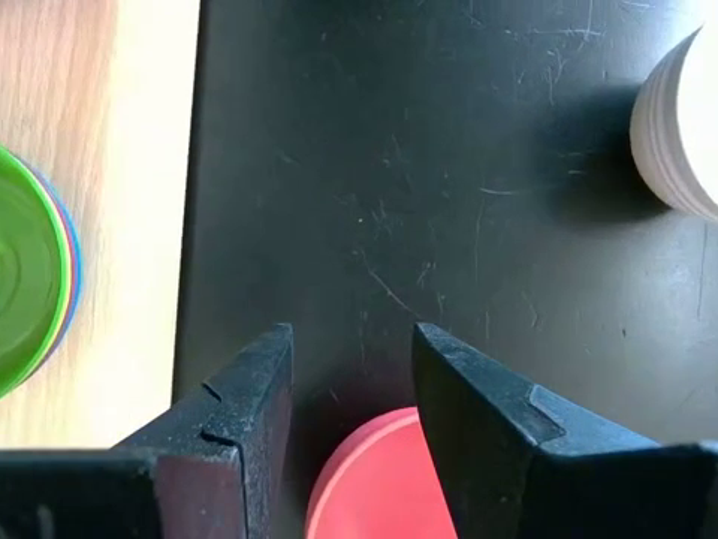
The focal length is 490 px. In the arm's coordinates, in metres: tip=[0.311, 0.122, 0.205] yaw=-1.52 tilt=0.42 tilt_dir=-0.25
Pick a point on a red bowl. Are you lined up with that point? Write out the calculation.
Red bowl: pixel (377, 494)
Going straight down, the gripper lands at: (291, 312)
Offset right in the picture ≈ 0.055 m
Offset up in the picture ≈ -0.115 m
Picture right, in the arm's axes = (cos(yaw), sin(yaw)) = (cos(-1.52), sin(-1.52)) = (0.051, -0.999)
Picture up, in the arm's axes = (-sin(yaw), cos(yaw)) = (0.999, 0.051)
Move = offset right × picture right + offset up × picture up = 0.055 × (0.051, -0.999) + (-0.115) × (0.999, 0.051) = (-0.112, -0.061) m
Goal = tip + move = (0.311, 0.122) + (-0.112, -0.061) = (0.199, 0.061) m
Distance to move = √((-0.112)² + (-0.061)²) = 0.128 m
Lined up (within 0.02 m)? 0.128 ≥ 0.02, so no
